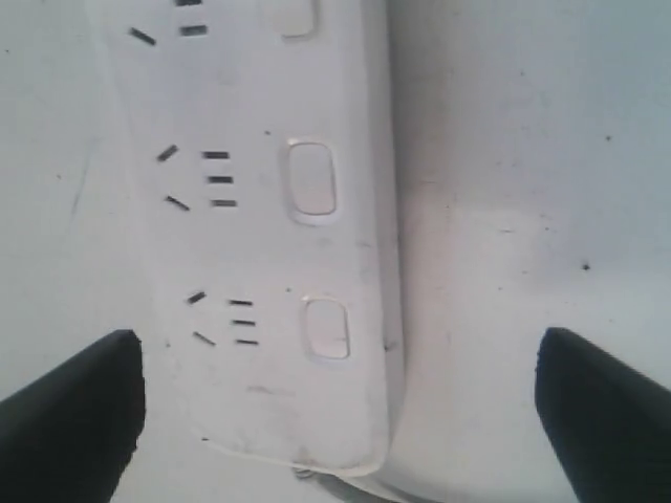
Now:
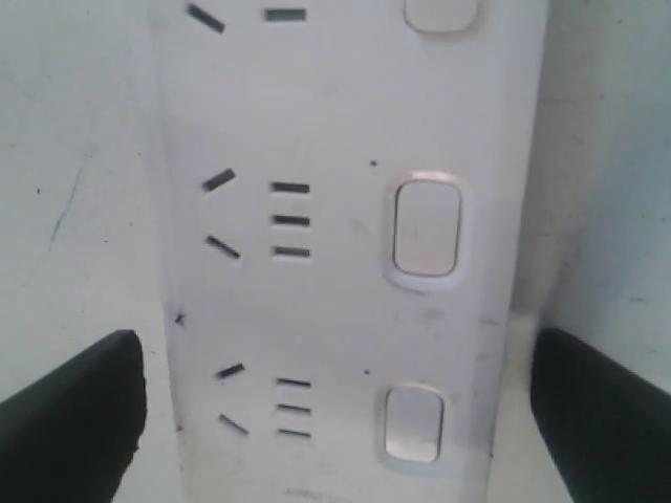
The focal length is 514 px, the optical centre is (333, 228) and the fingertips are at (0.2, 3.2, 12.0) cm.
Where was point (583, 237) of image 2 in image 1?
[456, 184]
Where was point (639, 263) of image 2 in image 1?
[501, 202]
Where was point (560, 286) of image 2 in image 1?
[448, 224]
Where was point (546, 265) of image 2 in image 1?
[435, 209]
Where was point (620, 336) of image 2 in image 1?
[497, 260]
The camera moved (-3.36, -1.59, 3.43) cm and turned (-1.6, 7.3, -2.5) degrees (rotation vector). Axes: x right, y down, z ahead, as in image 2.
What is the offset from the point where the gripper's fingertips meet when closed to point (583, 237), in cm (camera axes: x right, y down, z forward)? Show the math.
In image 1: (456, 184)
Lens distortion: small
Without the rotation = (456, 184) rotated by (1.6, -7.3, 2.5) degrees = (391, 175)
Disparity in x = 391 − 583 = -192 px
Pixels from centre = 391 − 333 = 58 px
Depth = (focal length × move right − pixels from centre × move ahead) / disparity = (514 × (-3.36) − 58 × 3.43) / (-192) = (-1727.04 − 198.94) / (-192) = -1925.98 / (-192) = 10.0 cm
Right of the camera = (x − centre x) × depth / focal length = (583 − 333) × 10.0 / 514 = 4.9 cm
Down from the camera = (y − centre y) × depth / focal length = (237 − 228) × 10.0 / 514 = 0.2 cm
Offset = (right, down, depth) − fingertips = (4.9, 0.2, 10.0) − (0.2, 3.2, 12.0) = (4.7, -3.0, -2.0) cm
Between the fingers? no
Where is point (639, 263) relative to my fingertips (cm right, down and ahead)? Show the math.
In image 1: (501, 202)
Lens distortion: small
Without the rotation = (501, 202) rotated by (1.6, -7.3, 2.5) degrees = (433, 194)
Disparity in x = 433 − 639 = -206 px
Pixels from centre = 433 − 333 = 100 px
Depth = (focal length × move right − pixels from centre × move ahead) / disparity = (514 × (-3.36) − 100 × 3.43) / (-206) = (-1727.04 − 343) / (-206) = -2070.04 / (-206) = 10.0 cm
Right of the camera = (x − centre x) × depth / focal length = (639 − 333) × 10.0 / 514 = 6.0 cm
Down from the camera = (y − centre y) × depth / focal length = (263 − 228) × 10.0 / 514 = 0.7 cm
Offset = (right, down, depth) − fingertips = (6.0, 0.7, 10.0) − (0.2, 3.2, 12.0) = (5.8, -2.5, -2.0) cm
Between the fingers? no
